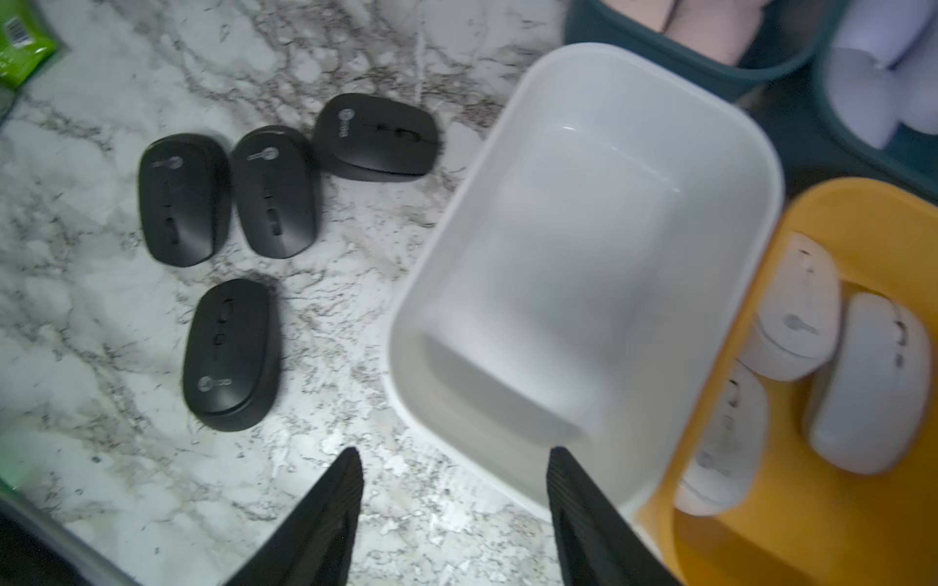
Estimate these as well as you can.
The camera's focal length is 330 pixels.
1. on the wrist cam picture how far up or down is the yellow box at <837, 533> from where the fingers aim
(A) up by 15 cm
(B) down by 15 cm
B
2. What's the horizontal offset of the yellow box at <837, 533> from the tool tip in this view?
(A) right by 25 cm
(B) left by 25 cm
A
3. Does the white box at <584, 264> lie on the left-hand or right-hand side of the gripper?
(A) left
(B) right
B
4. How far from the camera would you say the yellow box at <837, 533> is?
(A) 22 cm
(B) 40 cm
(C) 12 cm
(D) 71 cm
A
